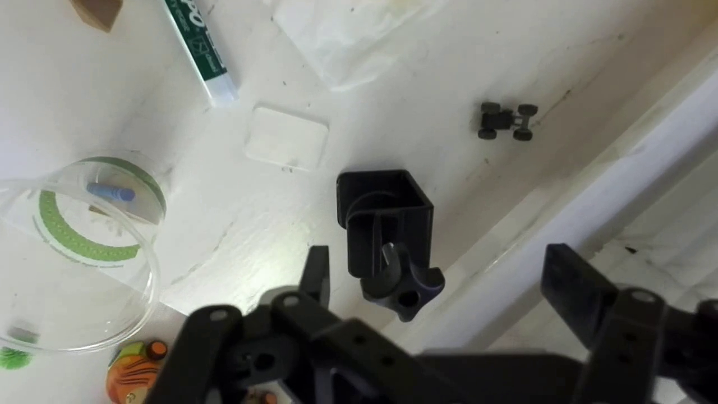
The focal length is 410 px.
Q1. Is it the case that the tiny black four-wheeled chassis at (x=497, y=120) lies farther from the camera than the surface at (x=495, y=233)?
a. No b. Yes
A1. a

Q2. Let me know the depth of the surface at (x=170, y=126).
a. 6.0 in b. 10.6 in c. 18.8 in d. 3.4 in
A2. b

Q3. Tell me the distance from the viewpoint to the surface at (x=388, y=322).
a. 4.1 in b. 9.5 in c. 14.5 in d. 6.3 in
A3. c

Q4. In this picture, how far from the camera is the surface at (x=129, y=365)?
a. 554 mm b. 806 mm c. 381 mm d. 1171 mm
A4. a

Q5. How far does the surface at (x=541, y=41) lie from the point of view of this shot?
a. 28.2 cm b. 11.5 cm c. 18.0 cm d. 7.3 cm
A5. a

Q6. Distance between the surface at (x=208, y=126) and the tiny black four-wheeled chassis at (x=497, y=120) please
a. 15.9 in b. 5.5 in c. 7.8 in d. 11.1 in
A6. c

